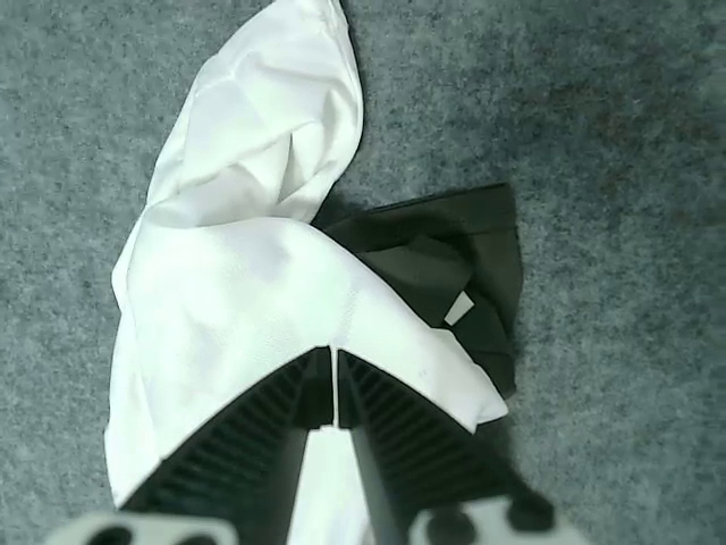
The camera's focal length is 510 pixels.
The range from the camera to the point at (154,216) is 8 inches.
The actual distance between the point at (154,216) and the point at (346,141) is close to 3 inches.
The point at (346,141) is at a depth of 8 inches.
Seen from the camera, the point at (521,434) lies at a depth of 9 inches.
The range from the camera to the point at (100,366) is 10 inches.
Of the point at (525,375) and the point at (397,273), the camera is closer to the point at (397,273).
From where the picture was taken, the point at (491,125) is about 8 inches away.
